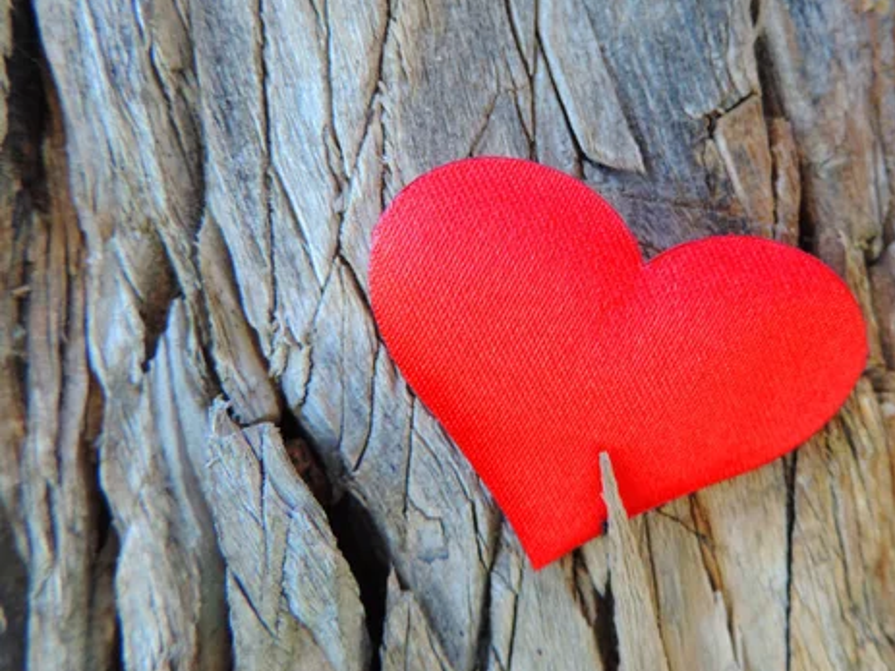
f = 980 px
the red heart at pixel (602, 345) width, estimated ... 3 cm
